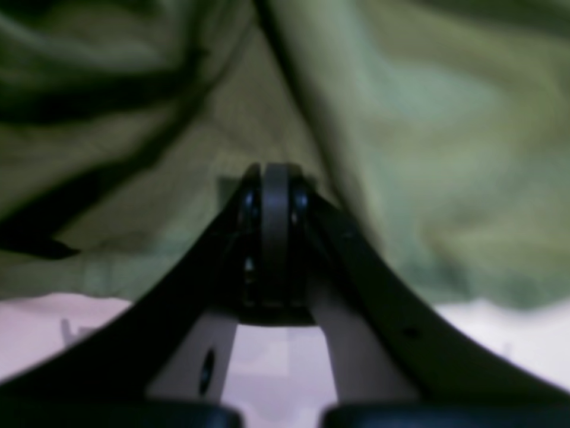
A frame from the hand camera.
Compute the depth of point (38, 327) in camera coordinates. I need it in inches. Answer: The depth is 4.7 inches.
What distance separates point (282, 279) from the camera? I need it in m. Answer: I'd say 0.097 metres.
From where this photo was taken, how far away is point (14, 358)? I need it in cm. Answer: Roughly 12.6 centimetres.
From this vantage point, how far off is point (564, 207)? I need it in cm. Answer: It's roughly 10.8 centimetres from the lens.
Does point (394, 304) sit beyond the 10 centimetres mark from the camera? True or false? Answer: False.
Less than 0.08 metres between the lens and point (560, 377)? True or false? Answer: False.
